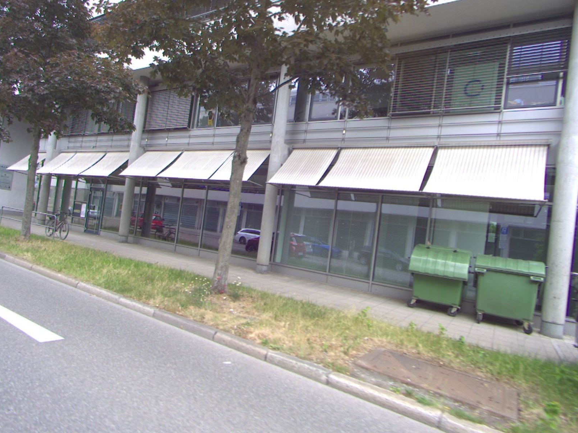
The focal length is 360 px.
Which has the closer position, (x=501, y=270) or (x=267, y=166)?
(x=501, y=270)

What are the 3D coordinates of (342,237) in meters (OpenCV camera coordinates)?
(1.61, 0.63, 10.79)

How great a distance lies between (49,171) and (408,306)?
18.1 metres

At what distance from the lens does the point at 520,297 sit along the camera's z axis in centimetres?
743

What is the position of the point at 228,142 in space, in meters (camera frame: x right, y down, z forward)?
(-2.28, -2.66, 13.40)

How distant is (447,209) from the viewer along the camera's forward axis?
9.62m

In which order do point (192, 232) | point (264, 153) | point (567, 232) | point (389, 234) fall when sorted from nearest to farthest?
1. point (567, 232)
2. point (389, 234)
3. point (264, 153)
4. point (192, 232)

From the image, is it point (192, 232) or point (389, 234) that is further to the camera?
point (192, 232)

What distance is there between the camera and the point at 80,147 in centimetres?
1877

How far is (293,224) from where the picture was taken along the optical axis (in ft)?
39.6

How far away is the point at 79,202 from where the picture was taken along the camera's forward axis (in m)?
18.5

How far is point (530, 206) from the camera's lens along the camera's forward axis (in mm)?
8563

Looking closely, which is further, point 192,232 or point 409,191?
point 192,232

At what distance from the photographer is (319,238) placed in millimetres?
11506

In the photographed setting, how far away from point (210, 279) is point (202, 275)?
54cm

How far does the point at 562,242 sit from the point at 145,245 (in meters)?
14.2

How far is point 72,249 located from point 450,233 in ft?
34.7

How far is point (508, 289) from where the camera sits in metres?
7.54

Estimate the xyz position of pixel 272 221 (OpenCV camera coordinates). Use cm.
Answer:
(-51, 17, 1135)

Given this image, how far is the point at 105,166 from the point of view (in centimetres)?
1600

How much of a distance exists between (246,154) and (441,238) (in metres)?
5.81

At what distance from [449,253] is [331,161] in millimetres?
4095

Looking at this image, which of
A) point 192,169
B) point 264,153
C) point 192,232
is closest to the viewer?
point 264,153
